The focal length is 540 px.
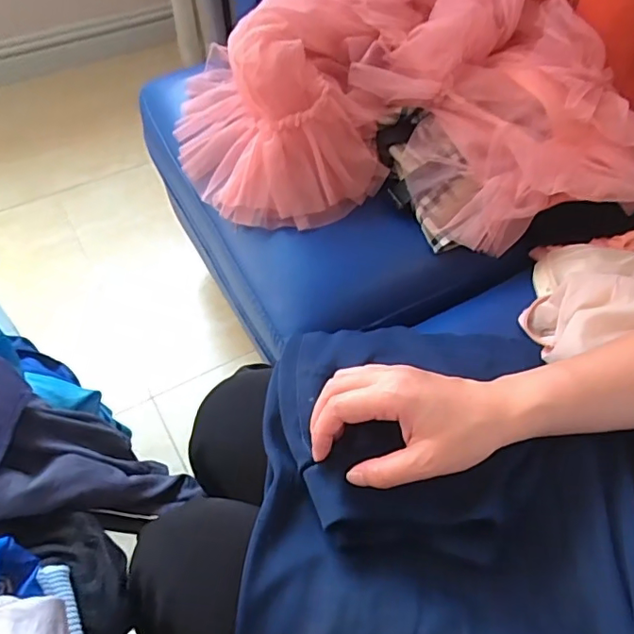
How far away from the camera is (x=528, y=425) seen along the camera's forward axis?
1.115 ft

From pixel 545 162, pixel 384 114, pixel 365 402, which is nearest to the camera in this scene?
pixel 365 402

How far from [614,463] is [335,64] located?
0.506 meters

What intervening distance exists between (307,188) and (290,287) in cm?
11.3

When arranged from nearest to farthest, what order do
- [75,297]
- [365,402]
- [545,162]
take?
[365,402] → [545,162] → [75,297]

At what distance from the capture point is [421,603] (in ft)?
1.103

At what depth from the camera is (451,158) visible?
0.599 metres

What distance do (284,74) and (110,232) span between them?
74.8 centimetres

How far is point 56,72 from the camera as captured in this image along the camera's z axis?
4.619 feet

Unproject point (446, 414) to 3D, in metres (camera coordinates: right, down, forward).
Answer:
(0.081, 0.061, 0.331)

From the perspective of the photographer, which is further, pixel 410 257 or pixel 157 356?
pixel 157 356

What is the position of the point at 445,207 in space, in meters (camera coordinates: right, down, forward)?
(0.142, -0.119, 0.594)

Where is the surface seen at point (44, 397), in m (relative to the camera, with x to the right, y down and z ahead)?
(-0.225, 0.068, 0.462)

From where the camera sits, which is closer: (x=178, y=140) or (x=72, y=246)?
(x=178, y=140)

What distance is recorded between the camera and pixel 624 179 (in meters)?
0.554

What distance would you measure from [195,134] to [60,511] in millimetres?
456

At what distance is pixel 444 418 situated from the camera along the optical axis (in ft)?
1.082

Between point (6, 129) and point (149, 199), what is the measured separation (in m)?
0.425

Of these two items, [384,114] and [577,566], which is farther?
[384,114]

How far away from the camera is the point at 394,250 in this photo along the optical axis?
24.00 inches

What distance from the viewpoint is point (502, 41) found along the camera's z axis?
63.1 centimetres

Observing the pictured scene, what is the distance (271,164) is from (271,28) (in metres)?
0.133

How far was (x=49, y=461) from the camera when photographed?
43.1 centimetres
